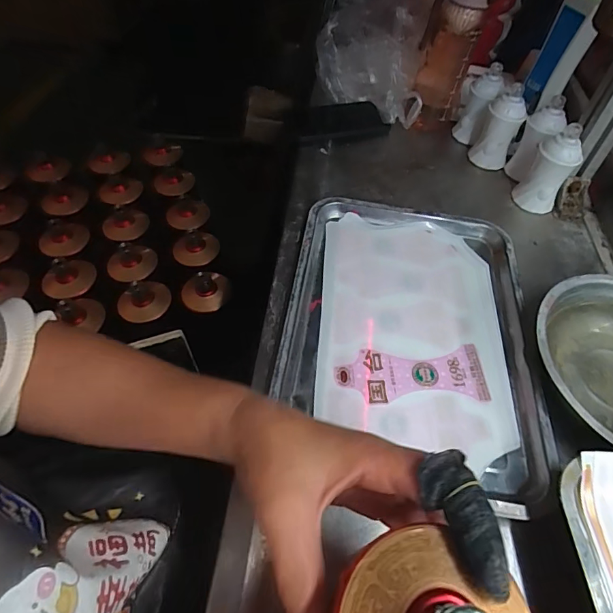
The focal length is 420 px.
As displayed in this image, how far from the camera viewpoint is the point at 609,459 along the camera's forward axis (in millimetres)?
313

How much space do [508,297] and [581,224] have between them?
210mm

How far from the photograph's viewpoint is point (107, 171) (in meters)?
0.913

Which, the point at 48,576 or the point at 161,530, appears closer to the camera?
the point at 48,576

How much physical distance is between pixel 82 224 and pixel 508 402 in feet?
2.536

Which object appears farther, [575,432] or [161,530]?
[575,432]

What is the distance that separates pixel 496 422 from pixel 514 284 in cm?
16.9

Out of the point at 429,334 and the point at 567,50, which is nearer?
the point at 429,334

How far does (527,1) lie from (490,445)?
3.582 feet

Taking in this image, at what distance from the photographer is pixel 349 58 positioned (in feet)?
2.234

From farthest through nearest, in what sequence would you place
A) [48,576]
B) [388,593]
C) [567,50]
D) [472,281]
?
1. [567,50]
2. [472,281]
3. [48,576]
4. [388,593]

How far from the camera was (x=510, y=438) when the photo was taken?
1.256ft

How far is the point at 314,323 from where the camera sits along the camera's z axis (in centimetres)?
44.8

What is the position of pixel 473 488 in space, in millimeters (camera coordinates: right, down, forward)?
(73, 79, 184)

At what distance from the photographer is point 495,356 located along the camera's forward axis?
0.434 m

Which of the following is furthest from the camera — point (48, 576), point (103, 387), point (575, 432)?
point (575, 432)

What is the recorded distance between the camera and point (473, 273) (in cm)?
49.3

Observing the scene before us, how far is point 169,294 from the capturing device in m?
0.718

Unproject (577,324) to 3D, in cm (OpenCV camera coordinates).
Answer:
(29.6, 1.9, 44.0)

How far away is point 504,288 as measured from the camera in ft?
1.567

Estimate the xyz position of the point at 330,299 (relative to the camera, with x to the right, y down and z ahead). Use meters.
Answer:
(0.028, -0.009, 0.471)

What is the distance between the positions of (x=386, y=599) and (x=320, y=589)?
0.039 metres

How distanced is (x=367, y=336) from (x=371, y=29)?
544 millimetres
